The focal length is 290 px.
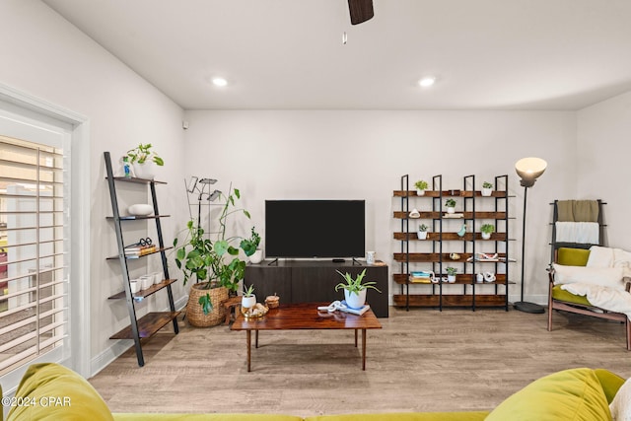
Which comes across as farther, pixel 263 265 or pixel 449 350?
pixel 263 265

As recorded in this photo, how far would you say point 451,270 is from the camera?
393 centimetres

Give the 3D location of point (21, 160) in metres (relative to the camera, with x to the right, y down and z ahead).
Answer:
(-1.87, -0.32, 1.87)

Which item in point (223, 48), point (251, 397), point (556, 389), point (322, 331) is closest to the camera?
point (556, 389)

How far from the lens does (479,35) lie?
2342 millimetres

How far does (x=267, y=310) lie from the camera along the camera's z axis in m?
2.56

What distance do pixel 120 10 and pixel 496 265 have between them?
491 cm

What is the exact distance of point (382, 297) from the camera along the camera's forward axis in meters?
3.68

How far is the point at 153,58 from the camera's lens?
8.93 feet

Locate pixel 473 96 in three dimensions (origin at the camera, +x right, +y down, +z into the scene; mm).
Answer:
(1927, -1393, 3582)

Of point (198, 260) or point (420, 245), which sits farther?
point (420, 245)

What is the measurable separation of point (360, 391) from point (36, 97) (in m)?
2.98

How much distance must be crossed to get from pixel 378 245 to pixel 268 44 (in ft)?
9.26

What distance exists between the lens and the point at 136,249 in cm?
267

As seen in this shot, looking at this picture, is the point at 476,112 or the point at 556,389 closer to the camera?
the point at 556,389

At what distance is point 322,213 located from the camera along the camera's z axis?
389cm

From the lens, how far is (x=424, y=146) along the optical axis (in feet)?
13.6

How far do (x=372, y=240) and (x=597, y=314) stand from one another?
2.45 meters

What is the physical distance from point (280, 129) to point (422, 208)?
2.28 m

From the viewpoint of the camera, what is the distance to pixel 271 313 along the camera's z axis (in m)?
2.61

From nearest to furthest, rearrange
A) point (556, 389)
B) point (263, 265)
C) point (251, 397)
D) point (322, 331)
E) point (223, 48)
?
point (556, 389)
point (251, 397)
point (223, 48)
point (322, 331)
point (263, 265)

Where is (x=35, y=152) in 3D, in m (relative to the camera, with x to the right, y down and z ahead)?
(-1.86, -0.39, 1.96)

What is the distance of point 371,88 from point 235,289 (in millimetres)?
2926
